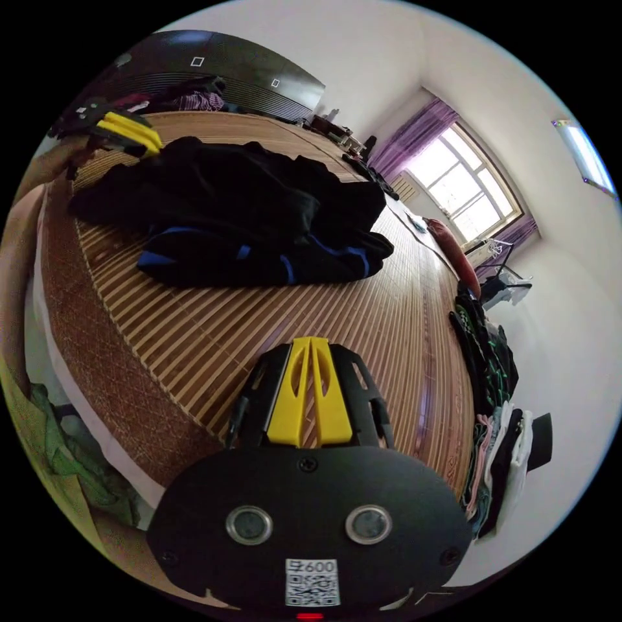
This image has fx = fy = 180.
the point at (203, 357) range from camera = 162 mm
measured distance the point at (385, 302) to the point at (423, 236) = 1133 mm
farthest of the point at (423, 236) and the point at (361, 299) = the point at (423, 236)
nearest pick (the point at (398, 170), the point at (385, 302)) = the point at (385, 302)
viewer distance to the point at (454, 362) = 415 mm
